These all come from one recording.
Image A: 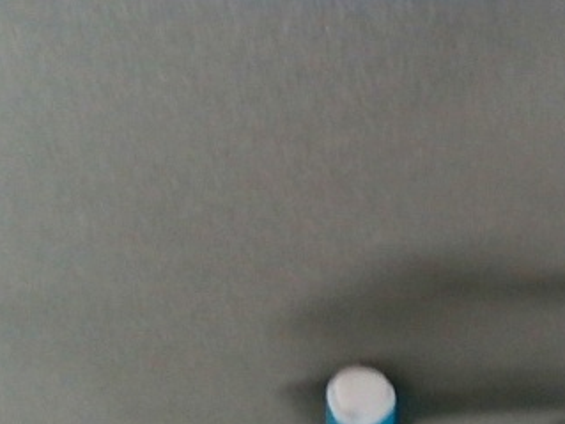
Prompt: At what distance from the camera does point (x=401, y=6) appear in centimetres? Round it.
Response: Around 10 cm.

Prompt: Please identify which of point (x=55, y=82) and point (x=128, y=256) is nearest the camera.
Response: Point (x=55, y=82) is the nearer one.

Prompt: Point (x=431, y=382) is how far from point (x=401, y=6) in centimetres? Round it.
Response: Looks like 8 cm.

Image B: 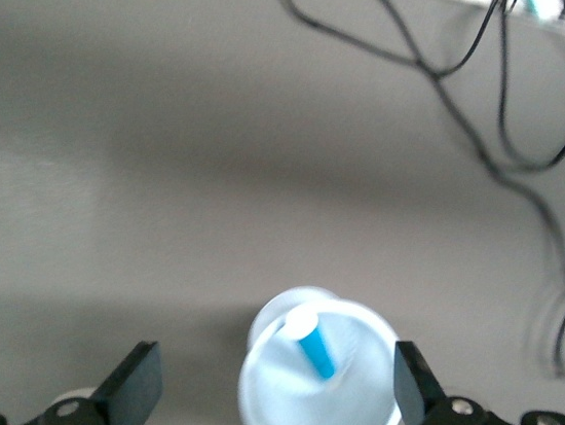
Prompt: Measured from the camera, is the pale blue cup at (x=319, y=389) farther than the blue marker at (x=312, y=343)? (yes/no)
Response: yes

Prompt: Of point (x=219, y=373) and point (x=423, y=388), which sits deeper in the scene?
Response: Point (x=219, y=373), I'd say.

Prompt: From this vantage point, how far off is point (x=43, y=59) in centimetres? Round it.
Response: It's 31 cm away.

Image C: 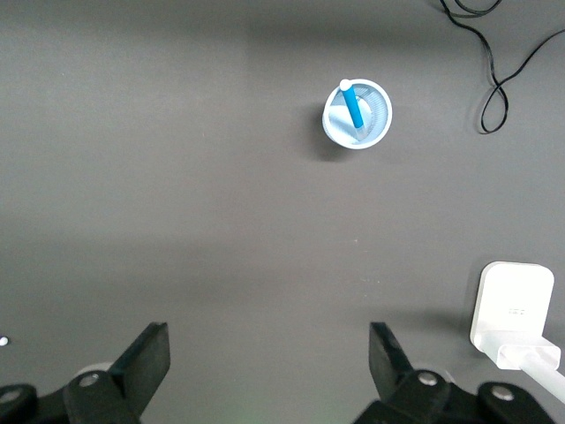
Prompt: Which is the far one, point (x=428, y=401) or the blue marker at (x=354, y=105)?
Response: The blue marker at (x=354, y=105) is further.

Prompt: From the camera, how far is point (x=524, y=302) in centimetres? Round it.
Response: The depth is 59 cm.

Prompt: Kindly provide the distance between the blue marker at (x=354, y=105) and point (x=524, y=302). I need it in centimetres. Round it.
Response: Roughly 46 cm.

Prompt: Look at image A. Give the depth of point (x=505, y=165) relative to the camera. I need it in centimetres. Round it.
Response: Point (x=505, y=165) sits about 11 cm away.

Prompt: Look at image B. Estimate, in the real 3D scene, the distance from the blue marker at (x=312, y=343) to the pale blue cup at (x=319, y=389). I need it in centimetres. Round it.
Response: Looks like 10 cm.

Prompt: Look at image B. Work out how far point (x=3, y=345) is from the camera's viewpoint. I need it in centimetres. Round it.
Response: Roughly 28 cm from the viewpoint.

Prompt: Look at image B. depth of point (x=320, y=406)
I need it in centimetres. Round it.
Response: It's about 26 cm away.

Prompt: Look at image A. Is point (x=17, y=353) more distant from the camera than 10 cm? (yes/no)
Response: yes

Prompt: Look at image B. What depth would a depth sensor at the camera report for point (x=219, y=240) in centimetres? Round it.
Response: Roughly 31 cm.

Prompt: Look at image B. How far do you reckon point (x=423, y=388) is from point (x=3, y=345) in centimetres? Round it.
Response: Somewhere around 29 cm.

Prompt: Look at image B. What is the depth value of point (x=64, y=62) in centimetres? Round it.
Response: Point (x=64, y=62) sits about 31 cm away.

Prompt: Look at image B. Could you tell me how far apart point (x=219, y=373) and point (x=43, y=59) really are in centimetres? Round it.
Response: They're about 27 cm apart.

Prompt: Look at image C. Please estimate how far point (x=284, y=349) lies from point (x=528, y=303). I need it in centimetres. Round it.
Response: ~44 cm

